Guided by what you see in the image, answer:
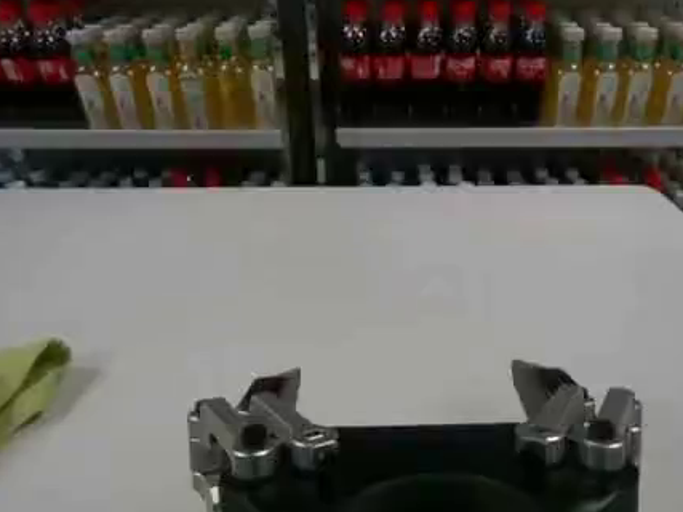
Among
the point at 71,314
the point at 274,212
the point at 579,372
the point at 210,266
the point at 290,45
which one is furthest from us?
the point at 290,45

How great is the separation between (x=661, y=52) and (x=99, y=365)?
1.127 meters

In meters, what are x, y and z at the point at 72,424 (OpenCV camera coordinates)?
(-0.161, 0.102, 0.335)

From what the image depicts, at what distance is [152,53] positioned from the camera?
1.126 m

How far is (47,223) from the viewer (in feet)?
1.977

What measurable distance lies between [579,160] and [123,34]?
1055 mm

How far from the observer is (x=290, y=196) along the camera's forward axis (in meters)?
0.641

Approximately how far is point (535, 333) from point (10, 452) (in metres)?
0.344

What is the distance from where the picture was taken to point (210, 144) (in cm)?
115.3

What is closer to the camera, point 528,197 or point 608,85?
point 528,197

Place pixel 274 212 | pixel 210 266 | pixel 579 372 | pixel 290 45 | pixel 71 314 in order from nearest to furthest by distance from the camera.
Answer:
pixel 579 372 → pixel 71 314 → pixel 210 266 → pixel 274 212 → pixel 290 45

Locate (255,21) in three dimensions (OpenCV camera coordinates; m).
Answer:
(-0.181, -0.499, 1.165)

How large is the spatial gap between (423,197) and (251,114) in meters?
0.643

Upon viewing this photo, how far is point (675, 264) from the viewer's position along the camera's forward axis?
46.0 centimetres

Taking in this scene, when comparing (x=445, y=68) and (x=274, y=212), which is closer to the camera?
(x=274, y=212)

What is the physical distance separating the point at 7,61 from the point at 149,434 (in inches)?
44.16

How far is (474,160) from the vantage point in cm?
129.1

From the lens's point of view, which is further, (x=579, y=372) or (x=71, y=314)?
(x=71, y=314)

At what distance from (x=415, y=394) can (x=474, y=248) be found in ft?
0.692

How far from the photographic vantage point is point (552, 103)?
1.063 metres

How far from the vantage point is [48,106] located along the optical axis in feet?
3.944

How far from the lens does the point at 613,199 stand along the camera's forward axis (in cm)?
59.5

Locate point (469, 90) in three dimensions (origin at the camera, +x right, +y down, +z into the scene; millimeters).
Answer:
(265, -341, 1078)
